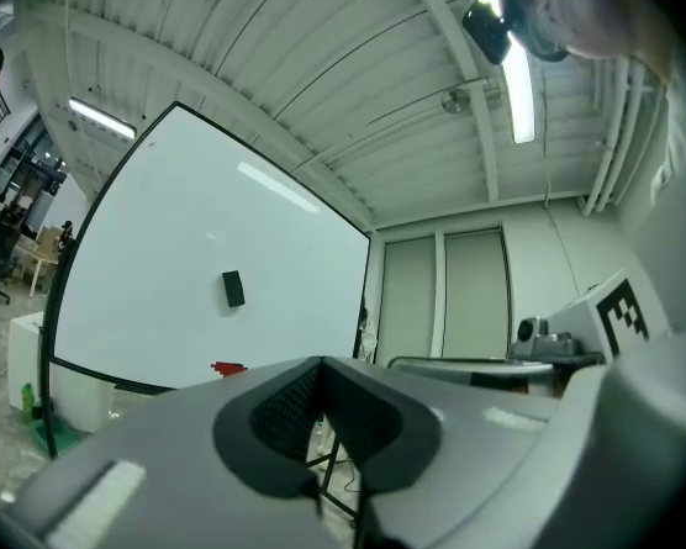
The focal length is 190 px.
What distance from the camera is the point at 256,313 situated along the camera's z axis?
0.546 meters

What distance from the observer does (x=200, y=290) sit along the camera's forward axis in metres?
0.424

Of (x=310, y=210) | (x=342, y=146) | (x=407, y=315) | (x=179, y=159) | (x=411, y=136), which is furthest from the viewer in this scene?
(x=407, y=315)

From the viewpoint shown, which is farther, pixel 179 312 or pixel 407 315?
pixel 407 315

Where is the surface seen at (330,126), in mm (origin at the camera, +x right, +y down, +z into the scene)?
(-92, -1336, 1404)

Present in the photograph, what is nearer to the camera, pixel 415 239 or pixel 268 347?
pixel 268 347

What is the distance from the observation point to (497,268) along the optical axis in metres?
1.748

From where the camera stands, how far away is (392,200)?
7.275ft

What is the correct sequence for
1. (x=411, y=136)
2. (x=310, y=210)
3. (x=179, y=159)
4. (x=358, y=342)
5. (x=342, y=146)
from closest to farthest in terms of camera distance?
(x=179, y=159) → (x=310, y=210) → (x=358, y=342) → (x=411, y=136) → (x=342, y=146)

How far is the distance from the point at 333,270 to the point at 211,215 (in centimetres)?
53.1

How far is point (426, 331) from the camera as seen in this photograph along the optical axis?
6.418 feet

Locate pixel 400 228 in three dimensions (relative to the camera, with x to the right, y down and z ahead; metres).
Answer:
(0.790, -0.621, 2.475)

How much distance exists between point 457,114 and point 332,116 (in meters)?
1.036

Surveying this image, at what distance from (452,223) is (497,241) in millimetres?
571

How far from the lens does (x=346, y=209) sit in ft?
7.552

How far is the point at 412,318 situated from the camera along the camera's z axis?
2.093 m

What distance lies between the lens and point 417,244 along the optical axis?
2348mm

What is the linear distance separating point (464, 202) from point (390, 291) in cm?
139.6

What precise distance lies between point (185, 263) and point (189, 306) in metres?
0.117

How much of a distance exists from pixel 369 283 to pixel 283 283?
6.379 ft

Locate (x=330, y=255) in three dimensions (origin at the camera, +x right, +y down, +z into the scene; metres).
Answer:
(-0.057, -0.082, 0.819)

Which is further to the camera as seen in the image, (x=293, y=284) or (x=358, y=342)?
(x=358, y=342)

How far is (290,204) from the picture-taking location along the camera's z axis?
2.208ft
